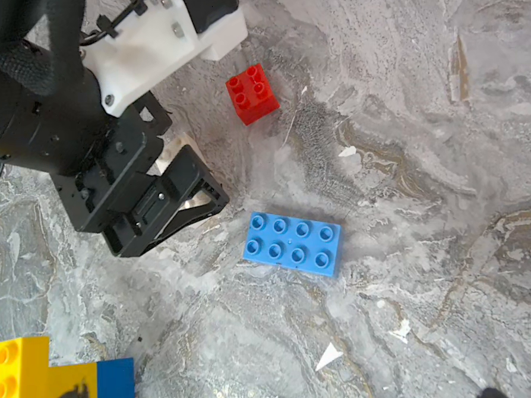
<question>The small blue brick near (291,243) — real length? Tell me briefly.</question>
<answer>Roughly 6 cm.</answer>
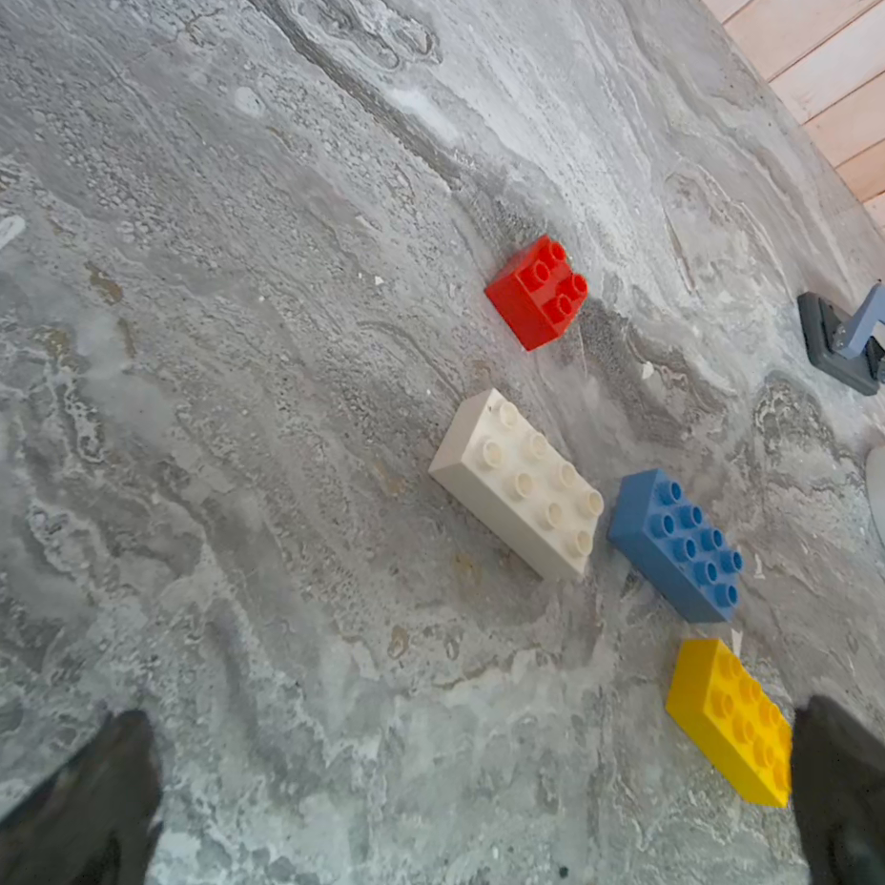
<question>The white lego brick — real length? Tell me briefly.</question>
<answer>Roughly 7 cm.</answer>
